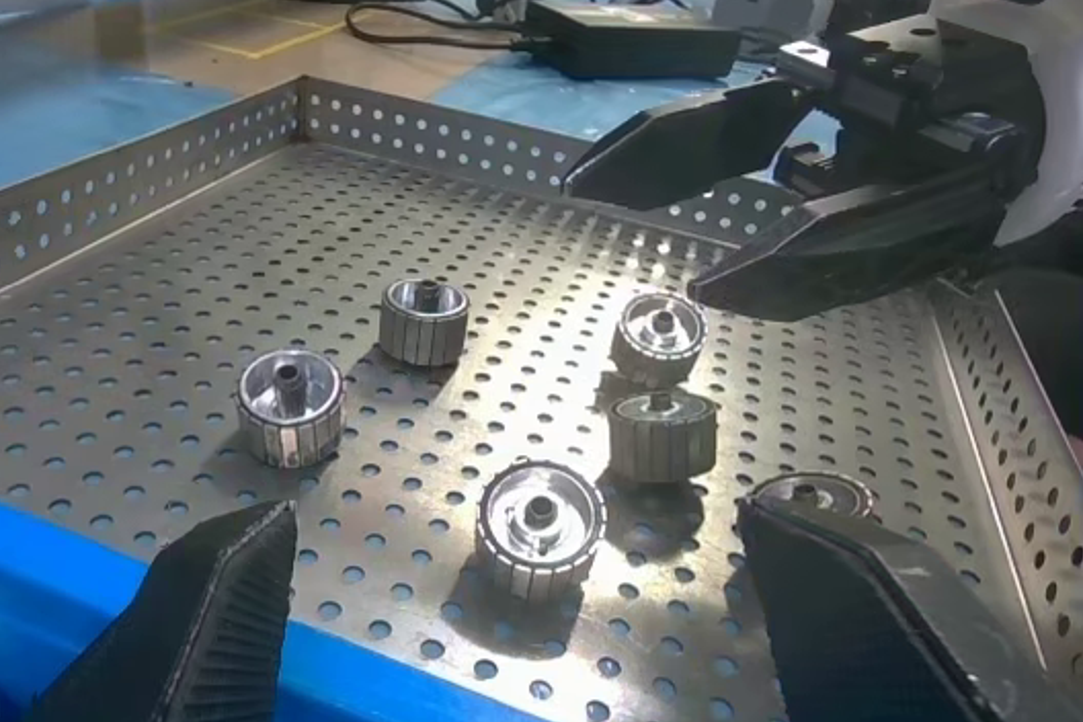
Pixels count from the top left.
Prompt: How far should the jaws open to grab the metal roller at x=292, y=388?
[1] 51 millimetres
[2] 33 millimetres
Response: 2

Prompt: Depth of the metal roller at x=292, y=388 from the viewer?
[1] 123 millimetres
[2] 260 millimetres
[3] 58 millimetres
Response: 2

